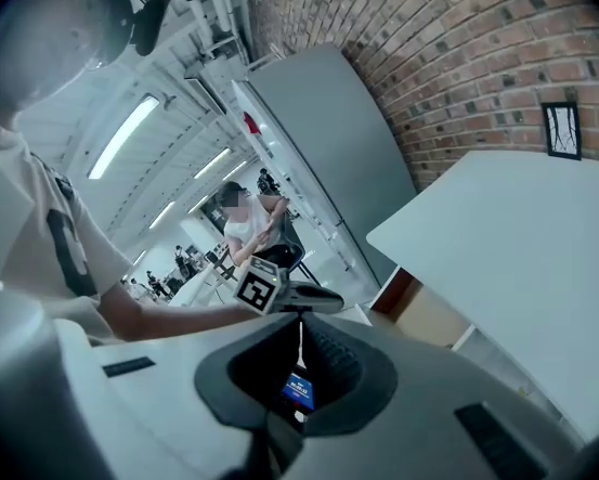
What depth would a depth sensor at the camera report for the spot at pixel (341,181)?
75.4 cm
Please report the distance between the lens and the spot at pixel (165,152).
250.7 cm
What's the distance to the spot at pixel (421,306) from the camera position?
44.0 cm
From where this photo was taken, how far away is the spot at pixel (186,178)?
380.2 cm
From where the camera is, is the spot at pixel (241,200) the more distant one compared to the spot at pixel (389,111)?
yes
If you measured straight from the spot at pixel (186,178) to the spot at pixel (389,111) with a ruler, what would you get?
482.4 cm
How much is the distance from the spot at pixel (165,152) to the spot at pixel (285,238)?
332.1 cm
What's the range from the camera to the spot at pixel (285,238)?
131.1 cm
